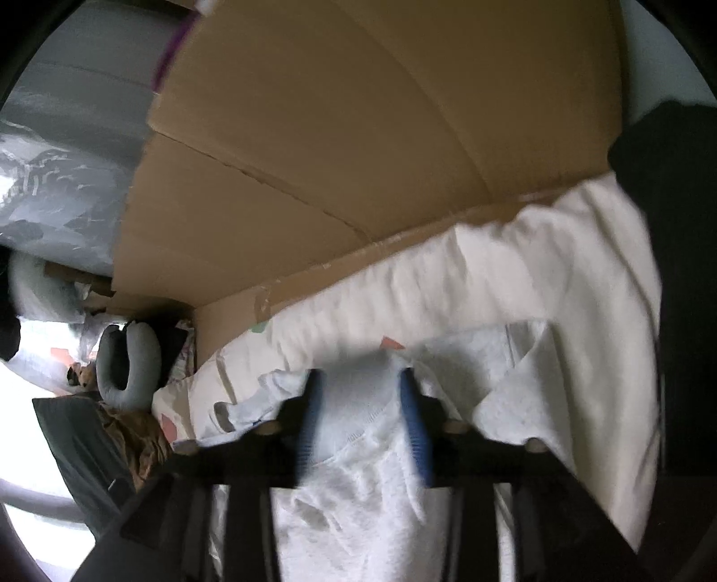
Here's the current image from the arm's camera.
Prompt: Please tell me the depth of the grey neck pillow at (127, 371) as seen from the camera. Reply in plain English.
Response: Relative to the camera, the grey neck pillow at (127, 371) sits at a depth of 0.50 metres.

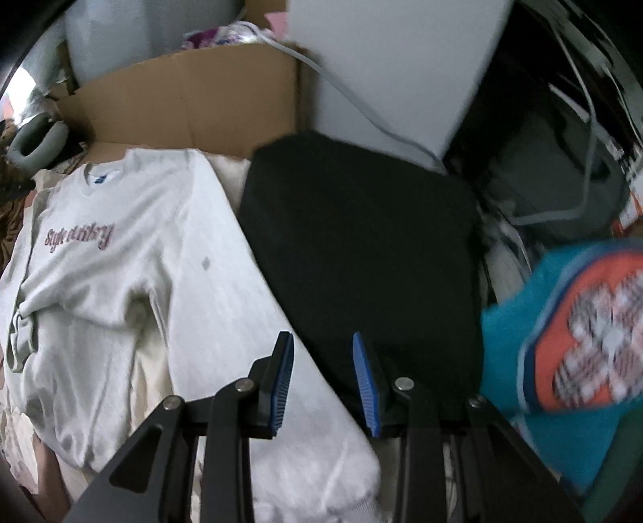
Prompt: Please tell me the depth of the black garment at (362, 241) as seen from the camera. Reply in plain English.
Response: Relative to the camera, the black garment at (362, 241) sits at a depth of 0.24 metres.

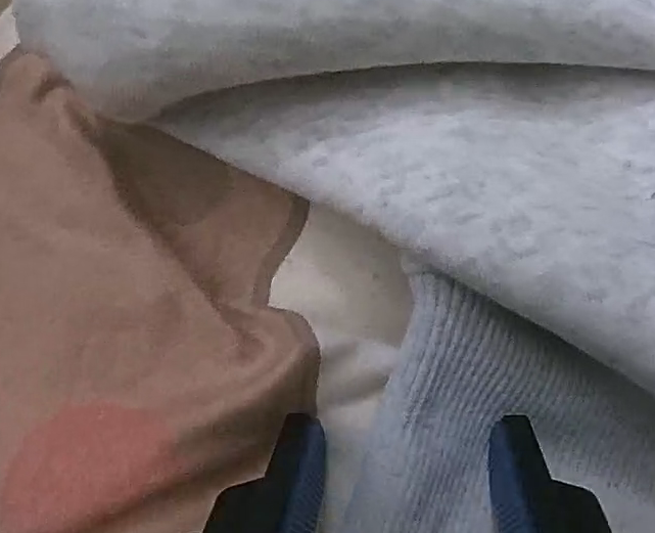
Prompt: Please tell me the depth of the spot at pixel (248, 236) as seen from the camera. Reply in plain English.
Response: Relative to the camera, the spot at pixel (248, 236) sits at a depth of 0.12 metres.

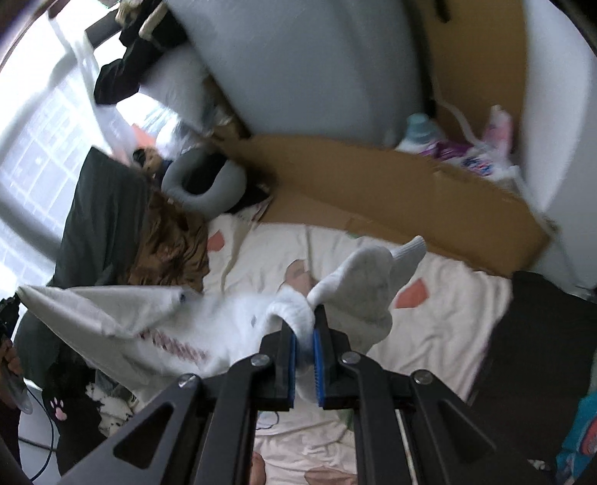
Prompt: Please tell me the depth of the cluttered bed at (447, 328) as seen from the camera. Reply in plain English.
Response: Relative to the camera, the cluttered bed at (447, 328) sits at a depth of 0.36 metres.

